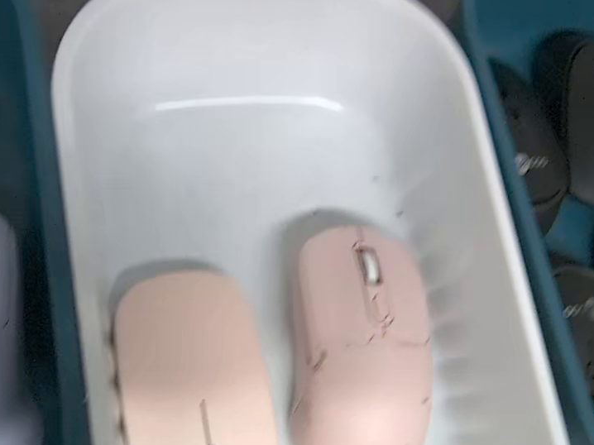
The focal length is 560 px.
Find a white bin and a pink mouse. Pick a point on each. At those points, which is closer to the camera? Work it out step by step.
White bin: pixel (268, 107), depth ≈ 26.4 cm
Pink mouse: pixel (362, 335), depth ≈ 21.9 cm
Compare the depths: 21.9 < 26.4
Closer to the camera: pink mouse
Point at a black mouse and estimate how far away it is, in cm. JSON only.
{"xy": [588, 80], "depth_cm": 29.6}
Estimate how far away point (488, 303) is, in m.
0.223
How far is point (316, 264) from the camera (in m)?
0.233
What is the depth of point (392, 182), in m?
0.272
